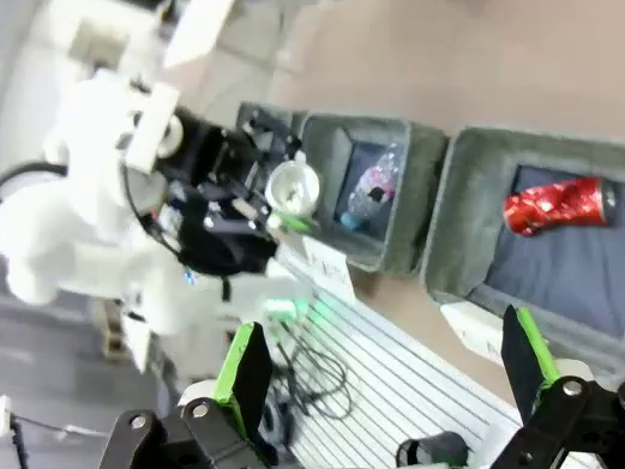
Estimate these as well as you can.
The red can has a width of 5 cm.
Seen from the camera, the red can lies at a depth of 43 cm.
